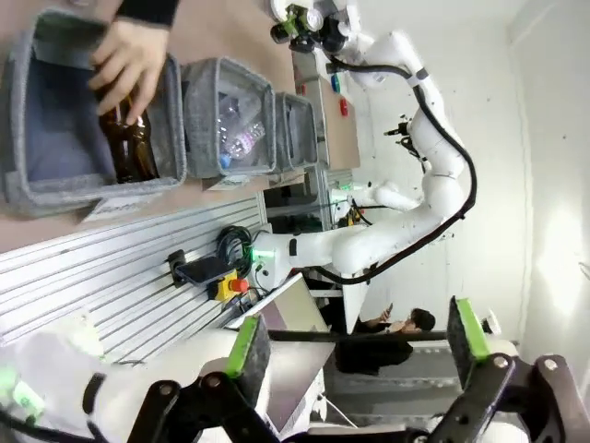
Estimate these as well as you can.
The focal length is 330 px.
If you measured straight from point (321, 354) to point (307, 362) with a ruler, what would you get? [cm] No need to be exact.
12 cm
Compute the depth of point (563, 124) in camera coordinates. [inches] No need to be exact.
81 in
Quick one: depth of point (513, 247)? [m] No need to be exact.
3.13 m
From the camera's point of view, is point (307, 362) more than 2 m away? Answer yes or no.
no
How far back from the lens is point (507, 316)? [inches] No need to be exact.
130 in
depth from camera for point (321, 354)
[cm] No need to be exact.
127 cm
